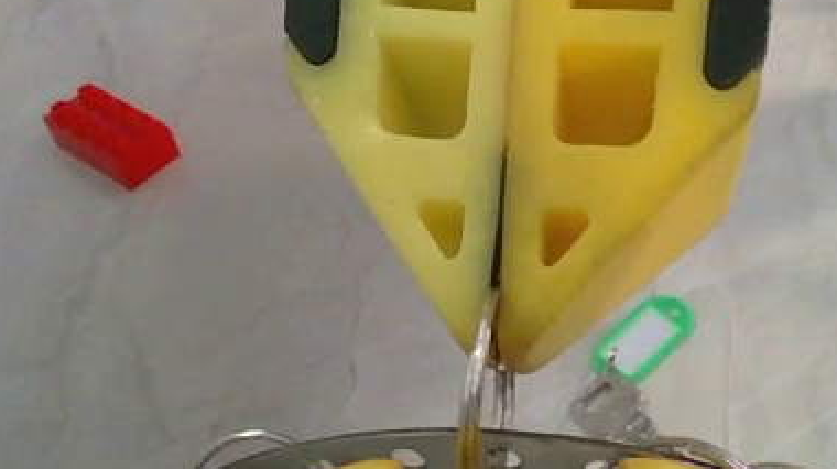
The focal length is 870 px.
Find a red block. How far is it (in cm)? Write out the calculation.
Pixel: (117, 139)
Edge pixels: (58, 103), (164, 166)
Size in pixels = √((164 − 58)² + (166 − 103)²) = 123 px
Actual size ≈ 6.4 cm
Depth = focal length × actual size ÷ size in pixels = 870 × 6.4 ÷ 123 = 45.3 cm
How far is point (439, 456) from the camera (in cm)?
11.0
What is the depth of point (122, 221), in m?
0.40
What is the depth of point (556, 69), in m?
0.09
